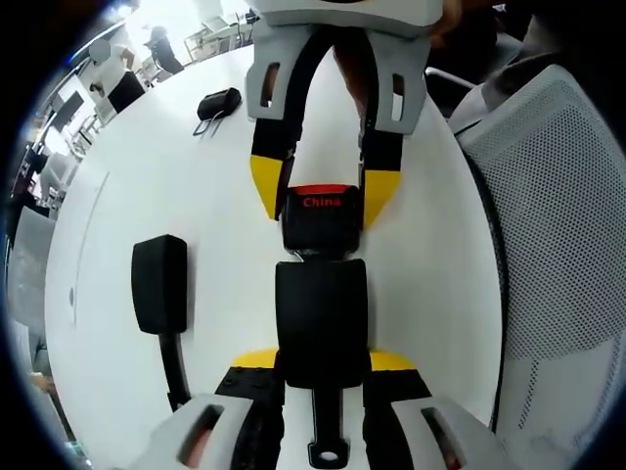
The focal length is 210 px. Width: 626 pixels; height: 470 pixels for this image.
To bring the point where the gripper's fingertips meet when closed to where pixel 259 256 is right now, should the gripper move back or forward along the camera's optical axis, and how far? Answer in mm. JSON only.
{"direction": "forward", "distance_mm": 30}

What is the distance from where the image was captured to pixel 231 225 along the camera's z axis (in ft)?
0.503

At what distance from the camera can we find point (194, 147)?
0.612 feet

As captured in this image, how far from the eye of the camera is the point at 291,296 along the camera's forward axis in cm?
10.6

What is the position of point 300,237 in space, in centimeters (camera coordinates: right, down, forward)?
(-1.3, -0.7, 12.6)

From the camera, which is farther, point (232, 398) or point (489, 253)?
point (489, 253)

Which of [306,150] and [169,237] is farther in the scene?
[306,150]

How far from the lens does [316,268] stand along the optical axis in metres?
0.108

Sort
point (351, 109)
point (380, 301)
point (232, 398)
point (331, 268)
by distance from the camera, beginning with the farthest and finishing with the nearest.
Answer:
point (351, 109)
point (380, 301)
point (331, 268)
point (232, 398)

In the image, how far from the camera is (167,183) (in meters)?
0.174

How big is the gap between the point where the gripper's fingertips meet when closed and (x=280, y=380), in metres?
0.042

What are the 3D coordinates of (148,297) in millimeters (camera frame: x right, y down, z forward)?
(-129, 35, 110)

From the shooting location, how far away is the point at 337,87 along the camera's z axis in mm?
205

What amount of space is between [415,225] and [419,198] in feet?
0.085

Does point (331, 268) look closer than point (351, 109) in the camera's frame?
Yes

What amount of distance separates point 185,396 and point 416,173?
275 mm

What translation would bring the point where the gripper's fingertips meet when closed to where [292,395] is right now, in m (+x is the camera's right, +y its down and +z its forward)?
(-0.024, 0.042, 0.001)

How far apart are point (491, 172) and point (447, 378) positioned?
0.658ft

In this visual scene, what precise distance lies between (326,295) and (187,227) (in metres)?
0.139

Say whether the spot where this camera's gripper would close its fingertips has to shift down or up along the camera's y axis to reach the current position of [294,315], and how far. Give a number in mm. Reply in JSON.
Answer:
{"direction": "up", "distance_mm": 24}

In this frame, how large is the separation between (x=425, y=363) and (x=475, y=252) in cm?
9.8

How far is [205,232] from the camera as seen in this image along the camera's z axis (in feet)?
0.502

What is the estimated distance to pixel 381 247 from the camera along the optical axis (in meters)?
0.143

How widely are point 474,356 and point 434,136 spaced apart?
0.706 ft

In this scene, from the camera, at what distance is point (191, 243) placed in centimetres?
15.1

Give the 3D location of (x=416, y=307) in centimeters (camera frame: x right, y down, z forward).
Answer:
(6.5, 4.1, 13.0)

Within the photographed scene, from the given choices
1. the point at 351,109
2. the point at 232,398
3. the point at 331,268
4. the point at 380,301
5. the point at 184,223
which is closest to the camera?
the point at 232,398
